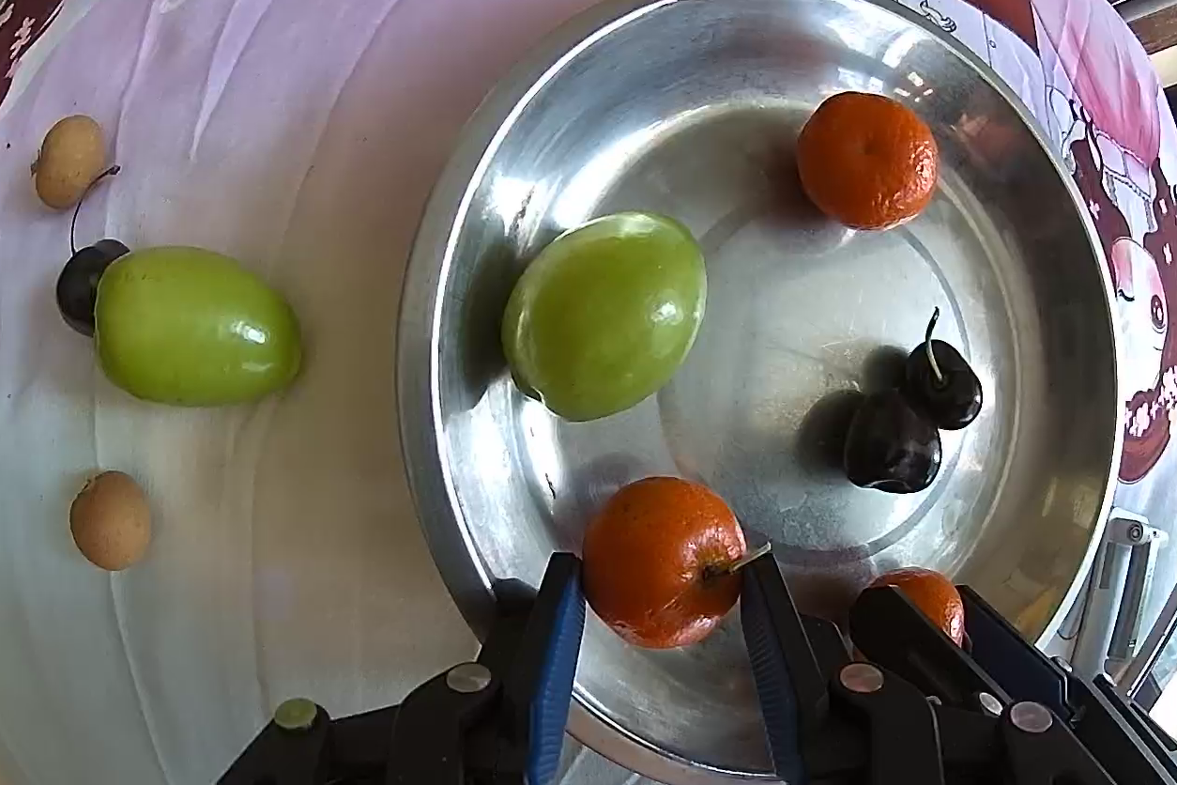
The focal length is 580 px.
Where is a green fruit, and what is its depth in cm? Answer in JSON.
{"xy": [604, 315], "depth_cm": 11.2}
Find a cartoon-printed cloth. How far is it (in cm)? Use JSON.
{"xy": [282, 64], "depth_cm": 11.2}
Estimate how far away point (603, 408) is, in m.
0.120
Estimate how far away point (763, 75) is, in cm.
14.6
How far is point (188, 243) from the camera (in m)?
0.109
